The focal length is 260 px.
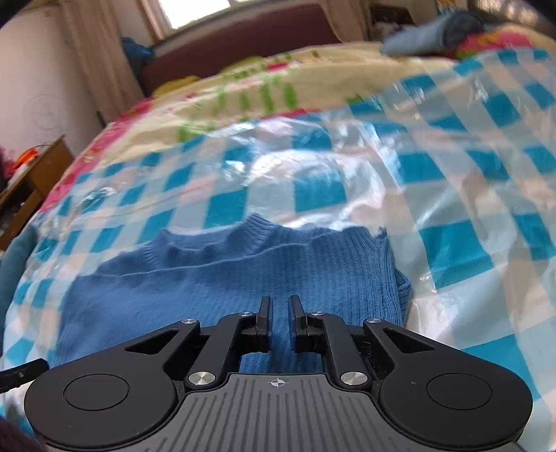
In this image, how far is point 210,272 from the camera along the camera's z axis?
22.0cm

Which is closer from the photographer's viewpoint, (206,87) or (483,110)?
(483,110)

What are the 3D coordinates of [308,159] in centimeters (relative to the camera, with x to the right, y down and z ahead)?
(3.6, -10.1, 31.2)

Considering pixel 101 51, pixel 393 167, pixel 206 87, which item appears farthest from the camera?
pixel 101 51

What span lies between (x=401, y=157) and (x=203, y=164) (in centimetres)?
28.3

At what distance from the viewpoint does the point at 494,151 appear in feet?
0.76

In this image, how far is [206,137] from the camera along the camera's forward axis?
442 millimetres

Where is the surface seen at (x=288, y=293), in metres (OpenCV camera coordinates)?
(0.007, 0.039, 0.186)

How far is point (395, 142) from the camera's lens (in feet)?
0.93

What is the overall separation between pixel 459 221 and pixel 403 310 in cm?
10.0

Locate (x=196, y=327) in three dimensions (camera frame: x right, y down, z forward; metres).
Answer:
(-0.029, 0.031, 0.085)

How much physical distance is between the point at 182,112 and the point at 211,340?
0.67m

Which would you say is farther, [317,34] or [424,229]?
[317,34]

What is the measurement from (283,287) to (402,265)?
0.304ft

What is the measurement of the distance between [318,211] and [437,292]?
13.3 cm

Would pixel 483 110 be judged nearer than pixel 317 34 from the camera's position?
Yes

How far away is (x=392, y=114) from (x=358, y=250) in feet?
0.94

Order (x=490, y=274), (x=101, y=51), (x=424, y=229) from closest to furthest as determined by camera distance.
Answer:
(x=490, y=274)
(x=424, y=229)
(x=101, y=51)

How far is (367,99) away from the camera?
15.26 inches

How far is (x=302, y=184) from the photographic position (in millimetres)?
282

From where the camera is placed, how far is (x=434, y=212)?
197mm

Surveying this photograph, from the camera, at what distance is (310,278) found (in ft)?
0.62

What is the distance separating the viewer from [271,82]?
0.47 m
